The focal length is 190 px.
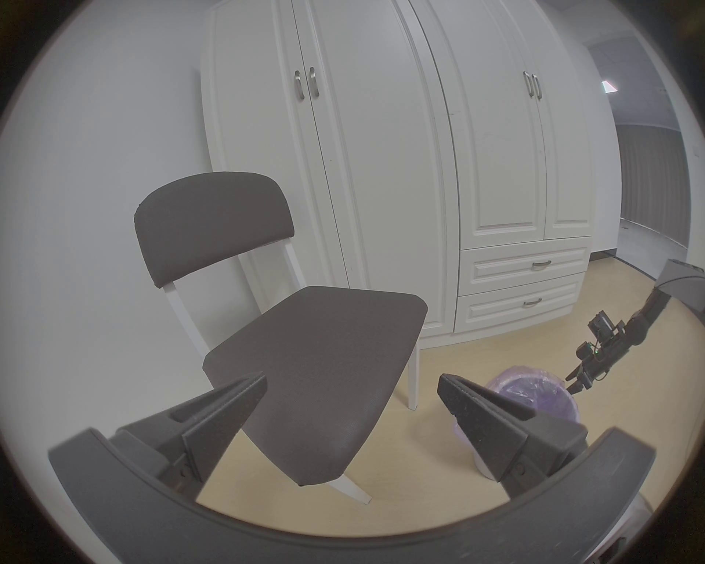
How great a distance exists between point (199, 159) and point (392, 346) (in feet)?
3.64

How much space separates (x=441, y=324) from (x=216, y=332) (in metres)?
0.97

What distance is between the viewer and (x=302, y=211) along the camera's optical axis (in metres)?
0.58

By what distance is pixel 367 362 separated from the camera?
263mm

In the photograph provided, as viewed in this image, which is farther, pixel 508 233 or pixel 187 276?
pixel 187 276

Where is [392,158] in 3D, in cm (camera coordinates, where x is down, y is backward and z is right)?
(-36.6, -49.3, 11.9)

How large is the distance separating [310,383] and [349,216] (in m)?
0.48

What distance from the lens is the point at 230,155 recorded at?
0.50m

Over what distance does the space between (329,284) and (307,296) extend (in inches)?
7.32

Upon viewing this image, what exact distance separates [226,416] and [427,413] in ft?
2.25

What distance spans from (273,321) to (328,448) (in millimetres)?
308

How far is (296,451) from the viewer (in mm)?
156

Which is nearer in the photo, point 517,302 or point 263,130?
point 263,130

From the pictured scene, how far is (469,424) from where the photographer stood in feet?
0.20

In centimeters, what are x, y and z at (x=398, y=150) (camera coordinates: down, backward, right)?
(-38.8, -48.1, 13.6)

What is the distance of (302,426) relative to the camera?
184mm

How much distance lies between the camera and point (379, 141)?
1.555ft

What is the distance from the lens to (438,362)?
72.1 centimetres

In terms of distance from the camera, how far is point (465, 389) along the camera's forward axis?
0.228 feet

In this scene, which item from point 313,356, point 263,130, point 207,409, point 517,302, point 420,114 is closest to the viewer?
point 207,409

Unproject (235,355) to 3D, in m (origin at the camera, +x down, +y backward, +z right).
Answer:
(0.142, -0.319, -0.226)

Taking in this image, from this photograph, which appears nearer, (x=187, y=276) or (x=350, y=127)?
(x=350, y=127)

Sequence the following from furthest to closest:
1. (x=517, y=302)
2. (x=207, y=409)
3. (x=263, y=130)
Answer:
(x=517, y=302), (x=263, y=130), (x=207, y=409)
